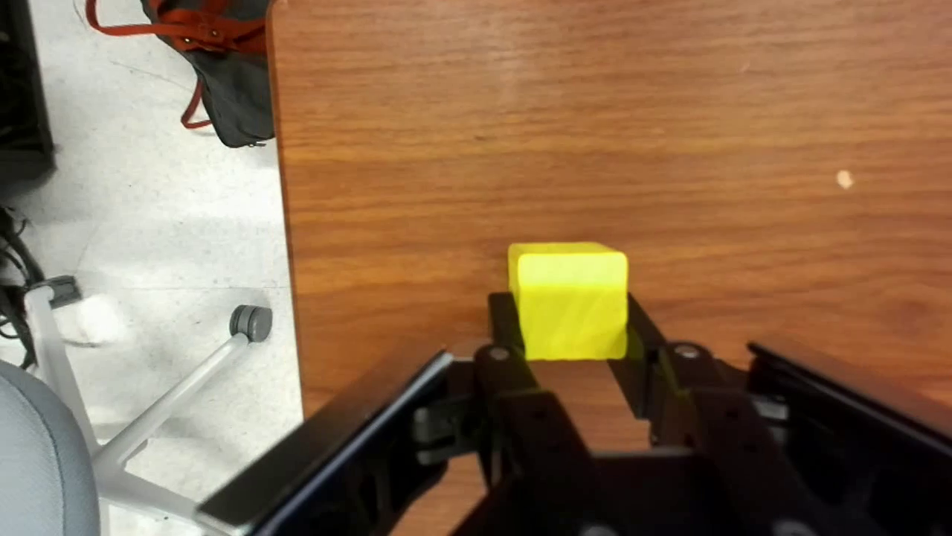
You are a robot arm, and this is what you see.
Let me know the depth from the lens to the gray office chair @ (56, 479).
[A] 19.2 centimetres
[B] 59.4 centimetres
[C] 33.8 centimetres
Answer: B
